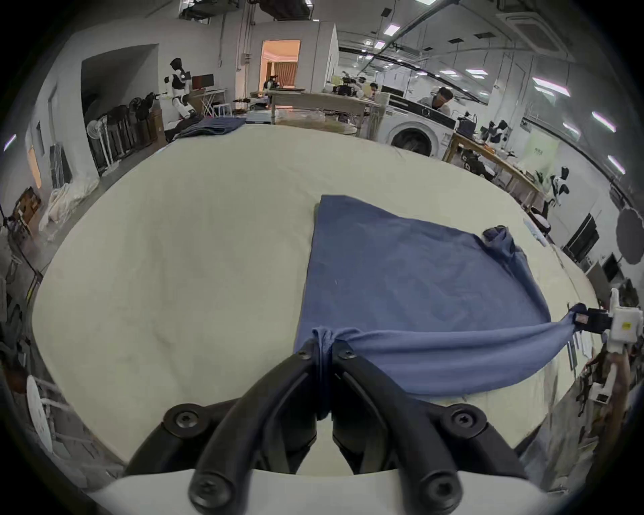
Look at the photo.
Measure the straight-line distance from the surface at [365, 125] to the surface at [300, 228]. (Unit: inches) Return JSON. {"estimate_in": 64.5}
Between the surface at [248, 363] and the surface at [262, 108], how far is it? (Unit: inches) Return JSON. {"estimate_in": 152.0}
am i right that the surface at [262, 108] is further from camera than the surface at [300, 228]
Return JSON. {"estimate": true}
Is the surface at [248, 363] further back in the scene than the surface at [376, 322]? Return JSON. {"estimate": false}
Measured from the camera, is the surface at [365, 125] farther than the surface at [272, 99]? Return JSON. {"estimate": true}
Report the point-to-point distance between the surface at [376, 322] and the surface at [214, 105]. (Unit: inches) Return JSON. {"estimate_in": 179.3}
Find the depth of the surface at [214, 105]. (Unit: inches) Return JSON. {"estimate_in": 103.5}
